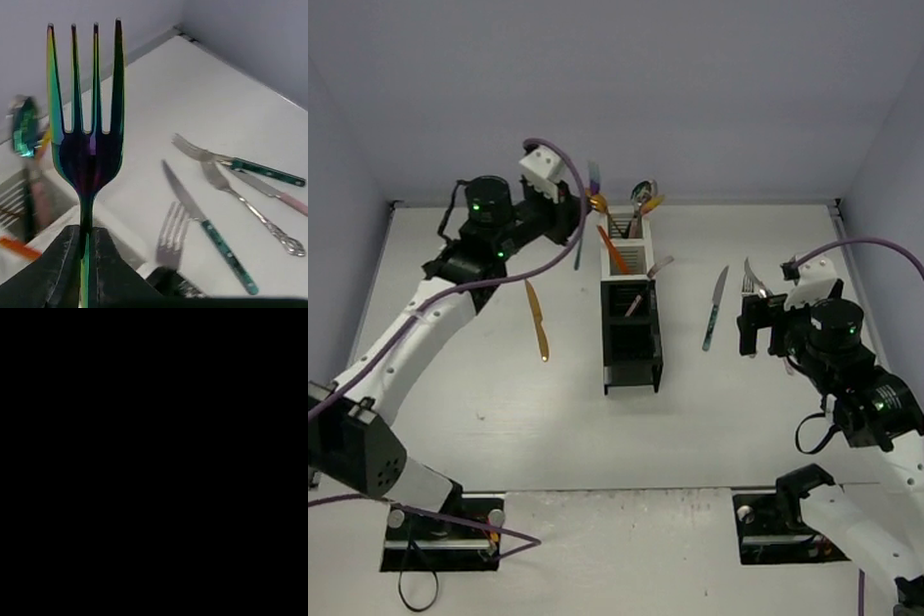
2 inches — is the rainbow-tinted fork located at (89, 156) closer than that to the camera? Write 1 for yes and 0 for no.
0
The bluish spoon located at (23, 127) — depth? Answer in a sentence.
The bluish spoon located at (23, 127) appears at a camera distance of 13.5 inches.
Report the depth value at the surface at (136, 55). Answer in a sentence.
The picture puts the surface at (136, 55) at a depth of 30.4 inches.
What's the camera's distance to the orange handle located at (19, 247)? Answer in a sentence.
Seen from the camera, the orange handle located at (19, 247) lies at a depth of 12.2 inches.
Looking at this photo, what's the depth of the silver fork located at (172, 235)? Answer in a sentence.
The depth at the silver fork located at (172, 235) is 20.7 inches.
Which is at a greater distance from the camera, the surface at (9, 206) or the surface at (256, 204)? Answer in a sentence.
When the surface at (9, 206) and the surface at (256, 204) are compared by camera distance, the farther is the surface at (256, 204).
